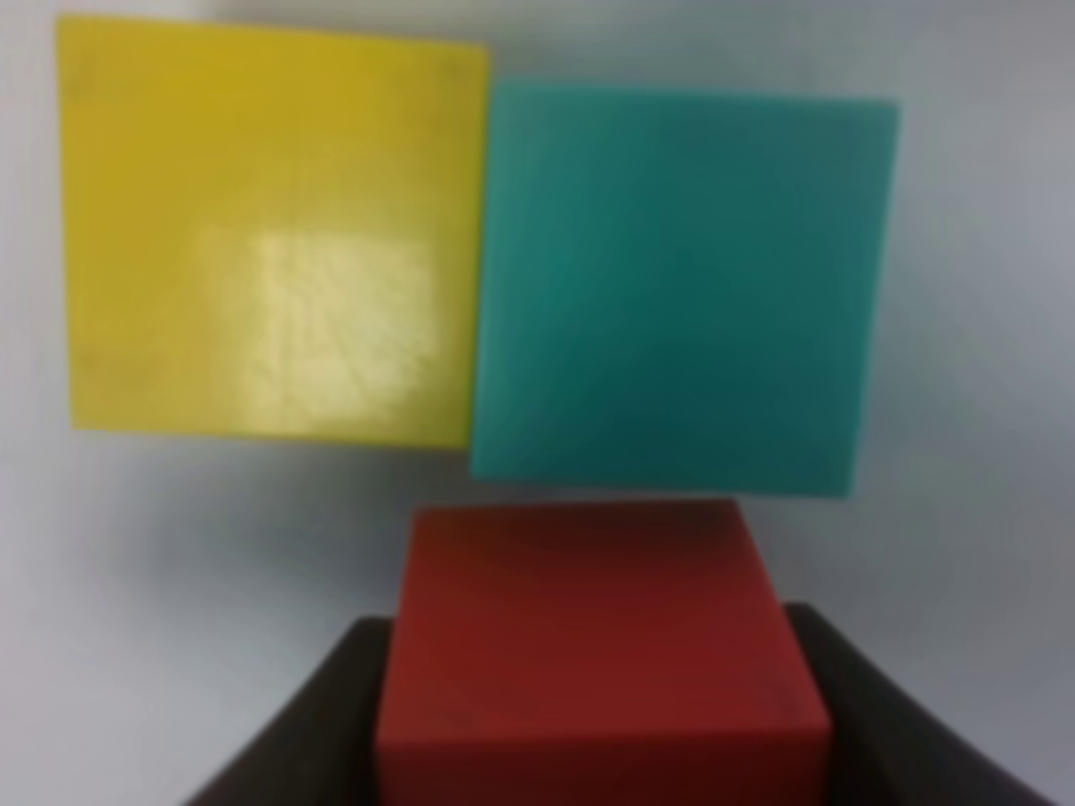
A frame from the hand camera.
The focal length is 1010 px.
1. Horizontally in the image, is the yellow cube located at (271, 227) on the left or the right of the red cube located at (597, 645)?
left
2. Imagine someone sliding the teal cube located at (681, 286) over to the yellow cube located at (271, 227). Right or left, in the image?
left
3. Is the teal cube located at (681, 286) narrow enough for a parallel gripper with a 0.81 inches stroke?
Nope.
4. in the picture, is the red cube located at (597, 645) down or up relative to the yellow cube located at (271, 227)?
down
